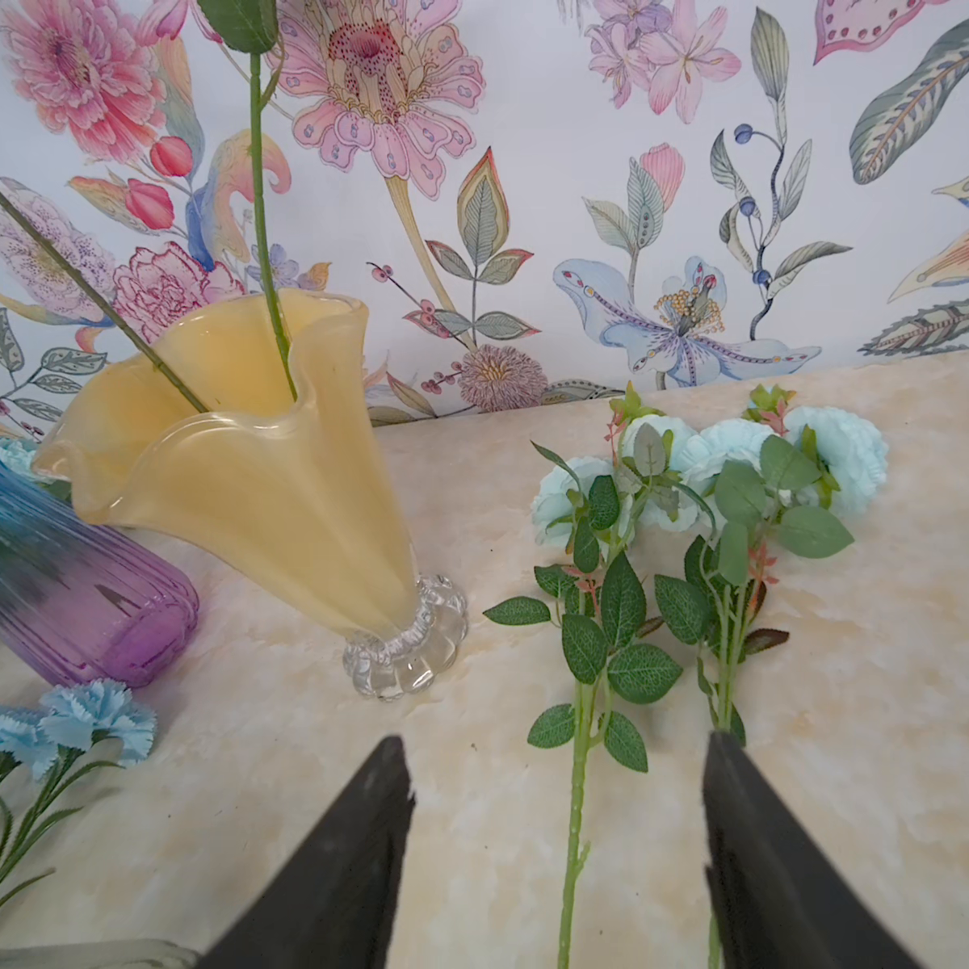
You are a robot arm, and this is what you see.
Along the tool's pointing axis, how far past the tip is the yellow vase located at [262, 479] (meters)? 0.134 m
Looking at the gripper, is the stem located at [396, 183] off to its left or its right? Left
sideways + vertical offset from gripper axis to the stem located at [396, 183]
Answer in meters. Left 0.126 m / up 0.082 m
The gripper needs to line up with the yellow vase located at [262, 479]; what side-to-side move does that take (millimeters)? Left 122 mm
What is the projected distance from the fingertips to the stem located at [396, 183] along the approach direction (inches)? 16.0 in
